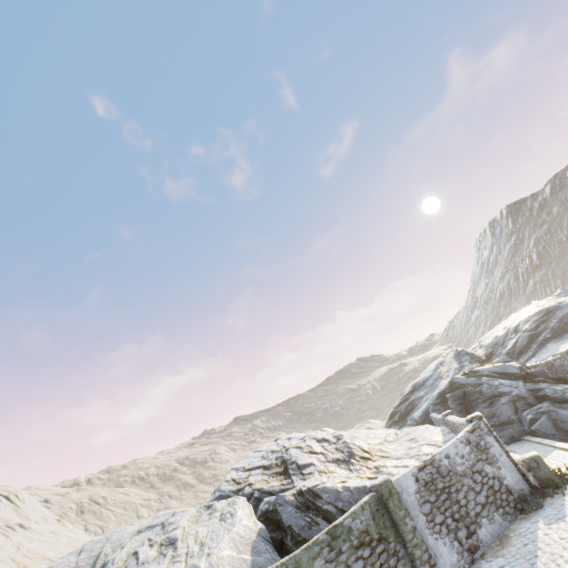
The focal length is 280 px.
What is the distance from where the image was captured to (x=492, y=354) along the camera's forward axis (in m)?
29.9

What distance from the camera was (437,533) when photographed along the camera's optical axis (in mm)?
9578

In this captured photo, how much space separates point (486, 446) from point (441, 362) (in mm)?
20654

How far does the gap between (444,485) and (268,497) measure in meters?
8.59

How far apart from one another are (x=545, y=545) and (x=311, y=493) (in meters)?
7.71

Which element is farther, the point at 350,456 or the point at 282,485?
the point at 350,456

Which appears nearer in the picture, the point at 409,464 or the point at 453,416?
the point at 409,464

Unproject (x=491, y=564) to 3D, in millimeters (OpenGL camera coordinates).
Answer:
(6487, -8793, -8891)

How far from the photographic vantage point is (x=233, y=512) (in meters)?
12.0

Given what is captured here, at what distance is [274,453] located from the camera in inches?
789

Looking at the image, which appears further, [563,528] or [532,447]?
[532,447]

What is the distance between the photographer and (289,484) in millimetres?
15438

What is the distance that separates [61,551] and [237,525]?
3567 centimetres

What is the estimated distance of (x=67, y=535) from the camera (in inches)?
1821

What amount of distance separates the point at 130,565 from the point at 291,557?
19.6ft

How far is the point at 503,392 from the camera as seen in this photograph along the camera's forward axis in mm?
19406

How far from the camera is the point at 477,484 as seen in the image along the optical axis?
10.9 metres

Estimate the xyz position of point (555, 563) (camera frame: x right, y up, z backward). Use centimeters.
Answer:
(741, -763, -776)

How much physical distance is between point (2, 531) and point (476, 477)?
4445 cm

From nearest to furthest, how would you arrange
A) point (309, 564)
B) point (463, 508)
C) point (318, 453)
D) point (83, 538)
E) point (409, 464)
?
point (309, 564) → point (463, 508) → point (409, 464) → point (318, 453) → point (83, 538)

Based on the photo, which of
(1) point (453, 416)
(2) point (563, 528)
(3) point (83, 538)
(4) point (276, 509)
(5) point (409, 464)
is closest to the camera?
(2) point (563, 528)

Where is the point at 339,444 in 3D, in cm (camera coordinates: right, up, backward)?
(377, -1088, -1928)

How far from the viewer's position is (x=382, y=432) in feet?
82.8
